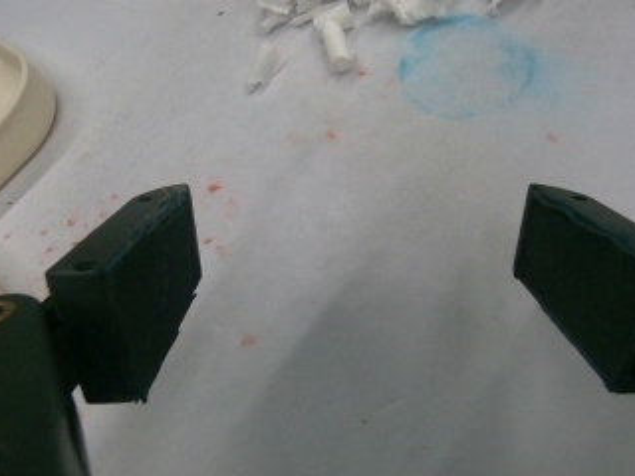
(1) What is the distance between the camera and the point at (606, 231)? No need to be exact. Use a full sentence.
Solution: The point at (606, 231) appears at a camera distance of 3 inches.
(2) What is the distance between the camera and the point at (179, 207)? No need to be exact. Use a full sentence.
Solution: The point at (179, 207) appears at a camera distance of 4 inches.
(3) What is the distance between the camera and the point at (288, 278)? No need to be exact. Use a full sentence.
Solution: The point at (288, 278) appears at a camera distance of 5 inches.
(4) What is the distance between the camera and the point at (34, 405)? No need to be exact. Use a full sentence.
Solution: The point at (34, 405) appears at a camera distance of 2 inches.
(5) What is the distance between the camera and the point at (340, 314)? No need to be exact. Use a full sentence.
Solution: The point at (340, 314) appears at a camera distance of 5 inches.
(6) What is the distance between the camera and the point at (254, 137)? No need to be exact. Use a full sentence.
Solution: The point at (254, 137) appears at a camera distance of 6 inches.
